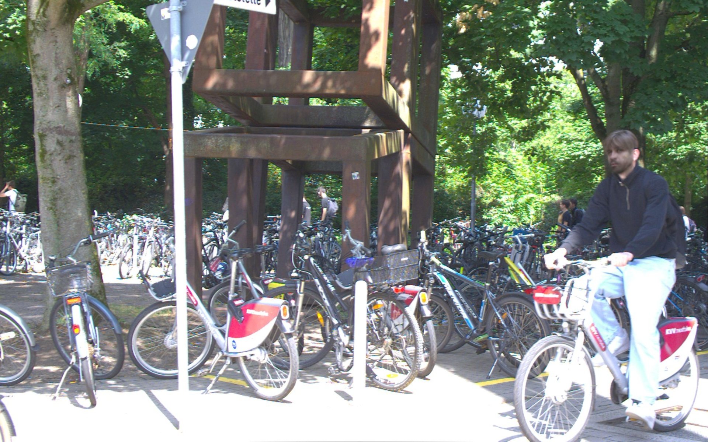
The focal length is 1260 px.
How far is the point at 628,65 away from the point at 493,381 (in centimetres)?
570

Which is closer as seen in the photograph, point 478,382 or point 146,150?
point 478,382

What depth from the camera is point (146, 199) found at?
144 ft

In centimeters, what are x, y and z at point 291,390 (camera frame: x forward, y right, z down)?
(841, -40, 115)

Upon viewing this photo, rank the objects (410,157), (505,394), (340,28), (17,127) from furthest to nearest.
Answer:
(17,127) > (340,28) > (410,157) > (505,394)

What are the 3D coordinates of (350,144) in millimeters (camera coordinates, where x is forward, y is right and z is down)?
(13585, -15, -769)

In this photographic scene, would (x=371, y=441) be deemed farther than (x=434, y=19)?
No

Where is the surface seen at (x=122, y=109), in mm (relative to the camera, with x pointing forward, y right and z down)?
(39493, -7168, -3335)

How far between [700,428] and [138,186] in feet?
123

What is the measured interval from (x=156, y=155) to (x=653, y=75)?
28.8m

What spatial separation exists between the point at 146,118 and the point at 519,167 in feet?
44.0

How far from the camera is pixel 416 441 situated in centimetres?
755

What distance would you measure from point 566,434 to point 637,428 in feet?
1.92

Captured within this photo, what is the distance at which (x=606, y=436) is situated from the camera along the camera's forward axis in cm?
761

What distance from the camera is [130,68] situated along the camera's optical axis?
1473 inches

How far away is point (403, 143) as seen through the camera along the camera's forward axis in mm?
15015

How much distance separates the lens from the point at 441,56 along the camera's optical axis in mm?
18259

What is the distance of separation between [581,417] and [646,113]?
6805mm

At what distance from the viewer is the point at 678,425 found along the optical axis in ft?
25.1

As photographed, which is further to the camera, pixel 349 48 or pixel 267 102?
pixel 349 48

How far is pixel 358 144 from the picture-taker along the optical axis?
1361cm

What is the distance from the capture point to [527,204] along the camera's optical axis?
37.3m

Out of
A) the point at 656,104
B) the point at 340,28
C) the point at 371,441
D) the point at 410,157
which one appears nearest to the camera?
the point at 371,441
